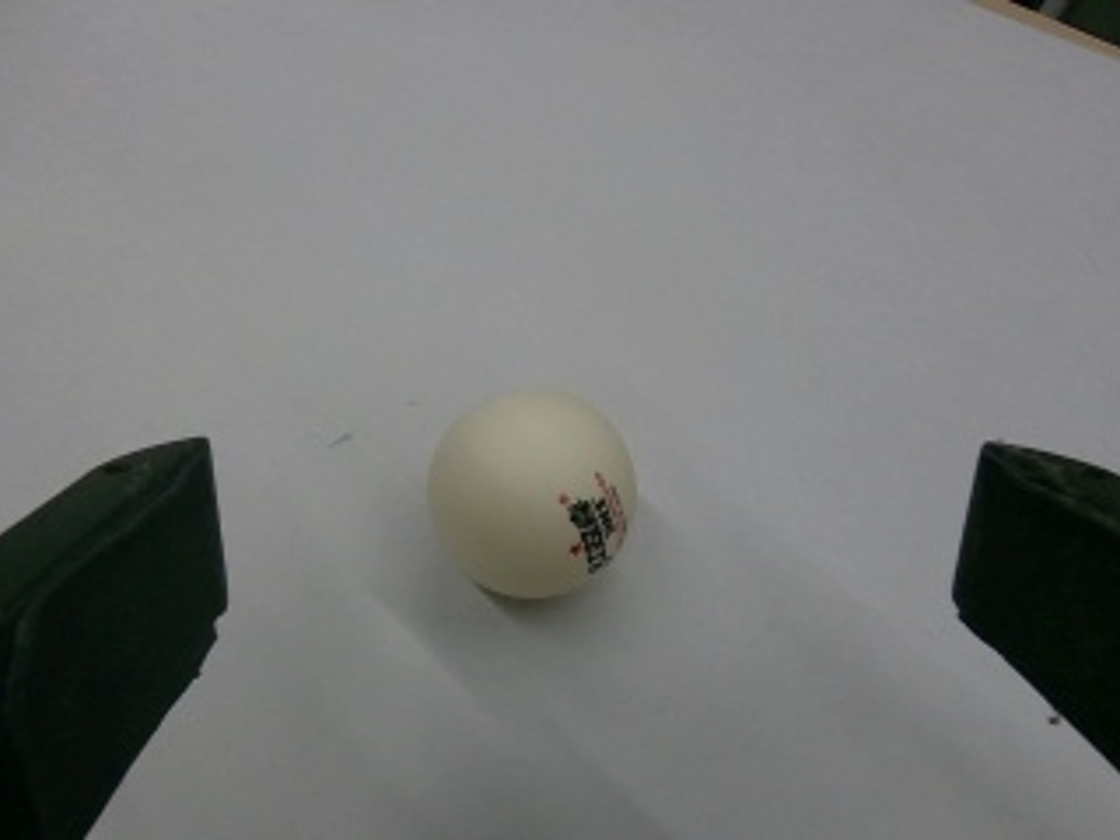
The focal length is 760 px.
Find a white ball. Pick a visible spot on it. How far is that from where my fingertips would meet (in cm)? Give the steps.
Where the fingertips would meet: at (584, 463), depth ≈ 11.2 cm
White ball: at (533, 491), depth ≈ 12.8 cm
Forward = object depth − fingertip depth = 12.8 − 11.2 = 1.6 cm
Right of the fingertips ≈ -0.7 cm
Down from the fingertips ≈ 0.6 cm
Distance = √(forward² + right² + down²) = √(1.6² + (-0.7)² + 0.6²) = 1.8 cm
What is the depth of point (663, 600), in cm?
15.6
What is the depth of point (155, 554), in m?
0.074
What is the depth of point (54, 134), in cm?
22.7
